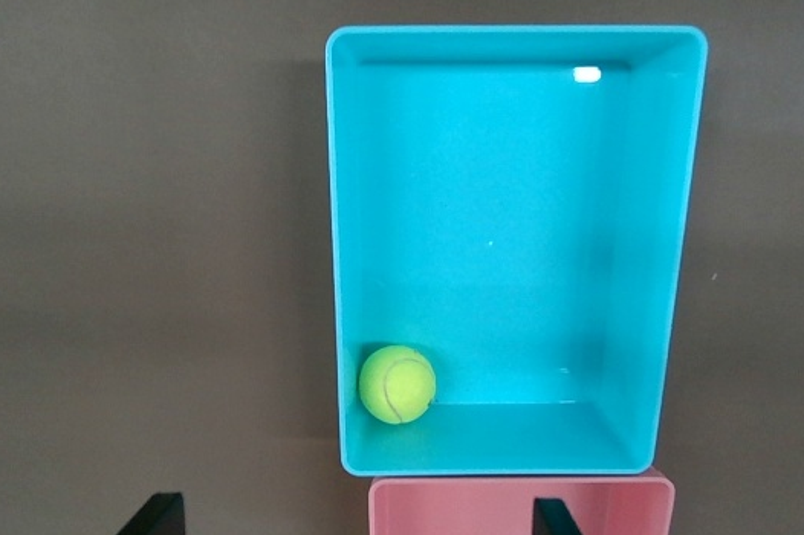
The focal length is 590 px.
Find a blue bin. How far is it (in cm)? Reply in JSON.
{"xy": [512, 162], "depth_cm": 48.5}
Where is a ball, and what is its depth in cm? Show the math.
Location: (396, 381)
Opposite edges: (397, 346), (397, 424)
Apparent size = 424 - 346 = 78 px
True size ≈ 6.4 cm
Depth = focal length * true size / apparent size = 590 * 6.4 / 78 = 48.4 cm
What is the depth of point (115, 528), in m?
0.589
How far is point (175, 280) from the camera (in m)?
0.514
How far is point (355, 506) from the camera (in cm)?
58.4
